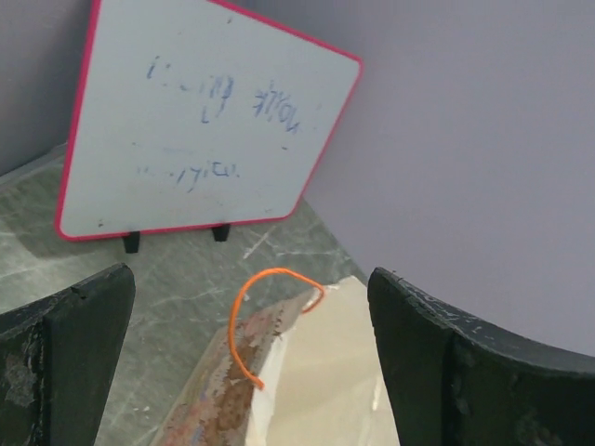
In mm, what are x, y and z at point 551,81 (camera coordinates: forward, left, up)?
(557, -336, 188)

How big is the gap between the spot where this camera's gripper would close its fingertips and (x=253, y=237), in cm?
54.8

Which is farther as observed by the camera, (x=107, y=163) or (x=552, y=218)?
(x=552, y=218)

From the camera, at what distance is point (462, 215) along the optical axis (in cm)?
71.1

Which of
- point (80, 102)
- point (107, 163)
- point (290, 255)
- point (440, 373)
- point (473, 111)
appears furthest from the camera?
point (290, 255)

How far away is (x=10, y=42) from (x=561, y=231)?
751mm

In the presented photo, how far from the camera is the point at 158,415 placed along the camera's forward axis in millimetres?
476

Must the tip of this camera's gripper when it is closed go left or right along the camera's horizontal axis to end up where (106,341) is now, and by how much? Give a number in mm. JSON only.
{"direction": "left", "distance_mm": 41}

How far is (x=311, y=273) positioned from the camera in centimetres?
75.8

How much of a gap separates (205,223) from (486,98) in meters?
0.449

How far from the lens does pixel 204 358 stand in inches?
20.68

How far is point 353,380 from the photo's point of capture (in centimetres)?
45.5

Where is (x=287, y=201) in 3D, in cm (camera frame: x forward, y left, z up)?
(71.5, 1.8, 3.9)

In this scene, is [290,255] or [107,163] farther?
[290,255]

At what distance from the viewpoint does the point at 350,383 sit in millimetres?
455

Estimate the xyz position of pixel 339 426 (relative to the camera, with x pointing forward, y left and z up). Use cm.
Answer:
(43.0, -4.5, -21.8)

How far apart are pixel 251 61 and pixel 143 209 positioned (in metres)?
0.227

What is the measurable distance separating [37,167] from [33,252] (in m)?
0.120

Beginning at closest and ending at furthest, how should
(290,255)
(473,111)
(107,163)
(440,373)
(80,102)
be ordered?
(440,373), (80,102), (107,163), (473,111), (290,255)

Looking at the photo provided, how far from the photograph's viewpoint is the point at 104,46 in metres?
0.352

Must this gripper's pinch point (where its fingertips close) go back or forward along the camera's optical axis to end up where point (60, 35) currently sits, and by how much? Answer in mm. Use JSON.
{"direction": "forward", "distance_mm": 198}

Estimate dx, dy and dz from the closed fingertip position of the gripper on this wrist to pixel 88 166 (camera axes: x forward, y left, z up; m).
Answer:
(0.263, 0.205, 0.079)

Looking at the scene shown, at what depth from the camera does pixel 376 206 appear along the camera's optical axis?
0.773 metres

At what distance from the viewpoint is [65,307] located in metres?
0.096

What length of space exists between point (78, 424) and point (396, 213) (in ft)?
2.327

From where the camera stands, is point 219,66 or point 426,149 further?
point 426,149

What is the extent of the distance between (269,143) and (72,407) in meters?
0.518
